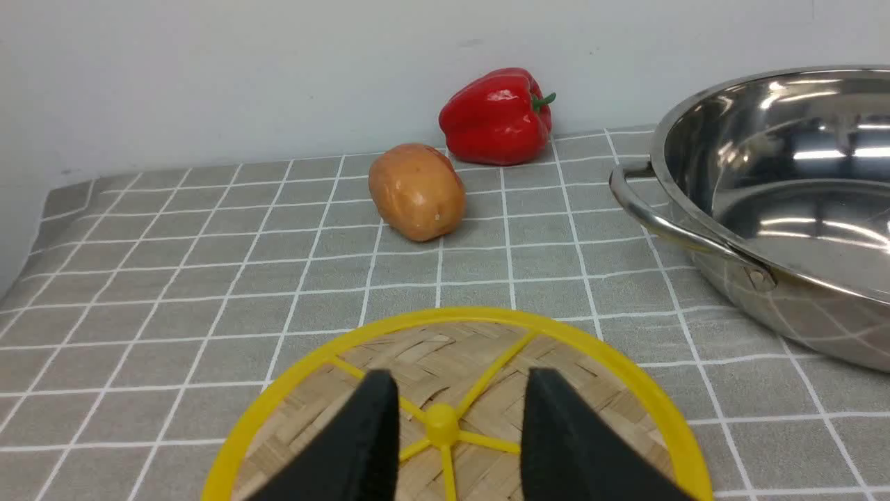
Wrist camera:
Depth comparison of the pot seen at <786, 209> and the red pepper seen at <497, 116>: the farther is the red pepper.
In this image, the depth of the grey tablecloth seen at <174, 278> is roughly 44.3 centimeters.
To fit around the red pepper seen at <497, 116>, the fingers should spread 9.3 centimeters.
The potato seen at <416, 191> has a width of 6.0 centimeters.
